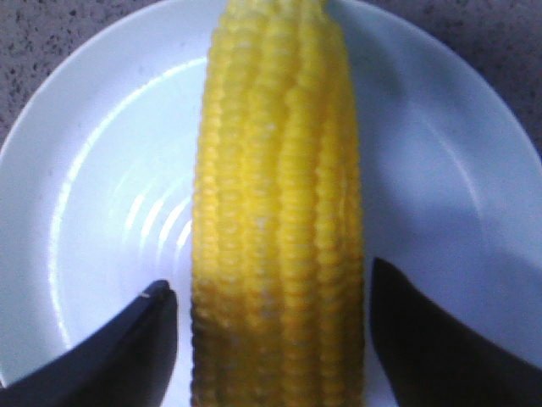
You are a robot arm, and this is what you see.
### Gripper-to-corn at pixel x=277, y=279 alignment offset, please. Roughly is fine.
0 centimeters to the left, 2 centimeters up

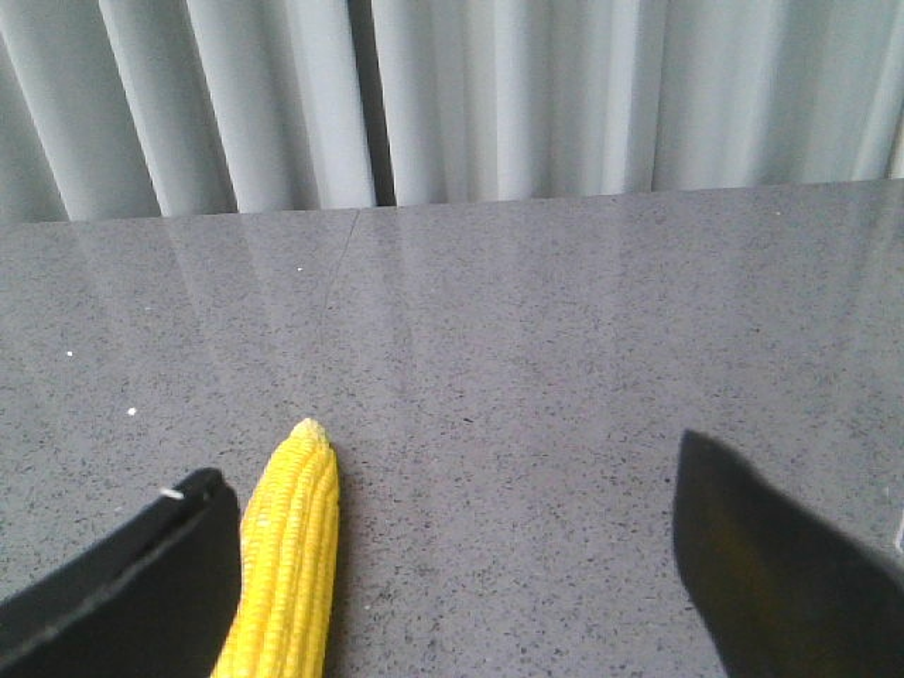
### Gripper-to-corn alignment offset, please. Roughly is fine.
8 centimeters to the left, 13 centimeters down

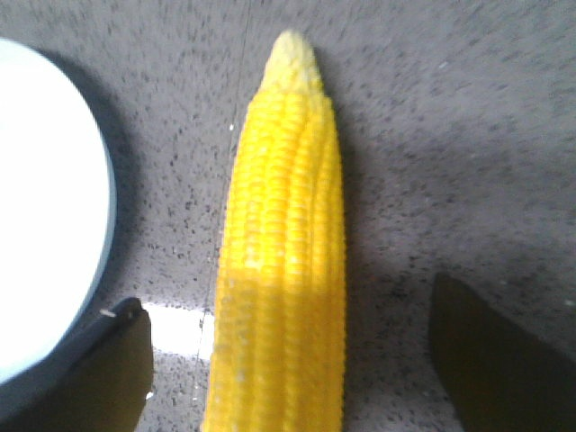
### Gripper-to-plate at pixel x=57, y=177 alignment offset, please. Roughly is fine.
11 centimeters to the left, 1 centimeter up

